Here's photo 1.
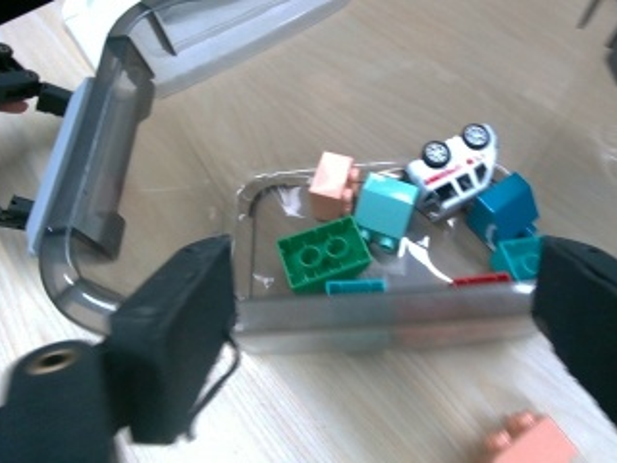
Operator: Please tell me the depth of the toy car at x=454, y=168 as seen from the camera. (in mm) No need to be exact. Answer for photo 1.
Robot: Roughly 244mm from the viewpoint.
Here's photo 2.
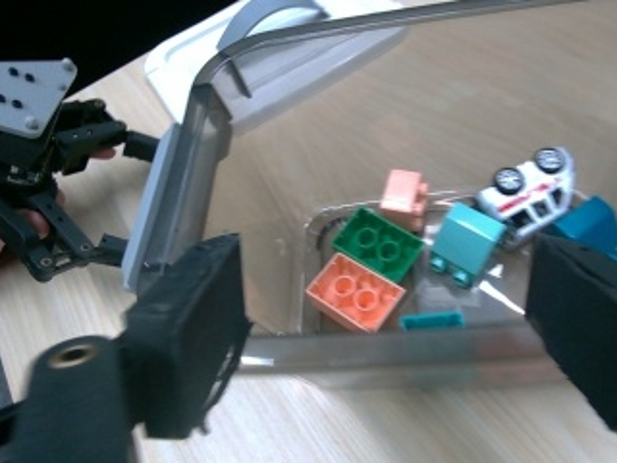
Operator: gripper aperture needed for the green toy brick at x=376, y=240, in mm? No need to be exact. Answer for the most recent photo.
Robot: Somewhere near 30mm.
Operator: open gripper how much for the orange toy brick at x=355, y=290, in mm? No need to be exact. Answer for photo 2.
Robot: About 33mm, judging by the image.
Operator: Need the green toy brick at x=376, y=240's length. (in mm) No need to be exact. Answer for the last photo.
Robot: 49mm.
